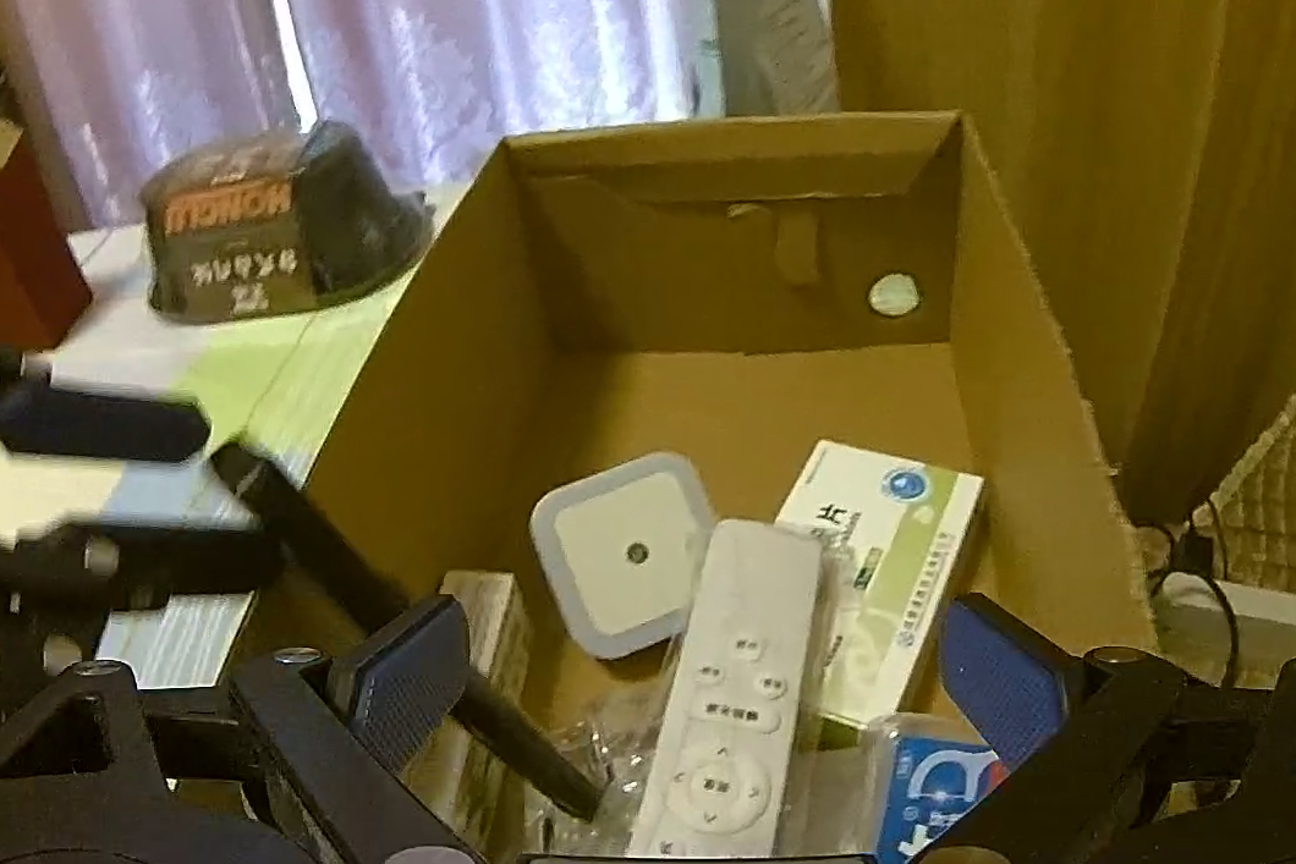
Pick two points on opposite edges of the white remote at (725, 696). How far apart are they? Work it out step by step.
True size ≈ 3.8 cm
Edges: (673, 683), (797, 715)
Size in the image = √((797 - 673)² + (715 - 683)²) = 128 px
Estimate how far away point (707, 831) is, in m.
0.23
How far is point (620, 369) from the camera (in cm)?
45.8
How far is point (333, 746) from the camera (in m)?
0.07
